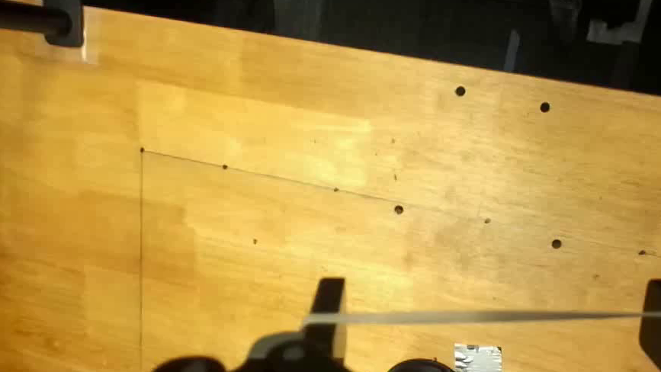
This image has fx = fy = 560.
What's the range from the camera to the surface at (217, 10)? (in cm) Tell me briefly.
Answer:
Roughly 154.1 cm from the viewpoint.
How far does the camera sit from the surface at (200, 133)? (in cm) Tell me briefly.
Answer:
Approximately 63.3 cm.
How far do you reckon the surface at (217, 10) is from the surface at (618, 72)? (in cm) Tell me briefly.
Answer:
Just about 101.6 cm.
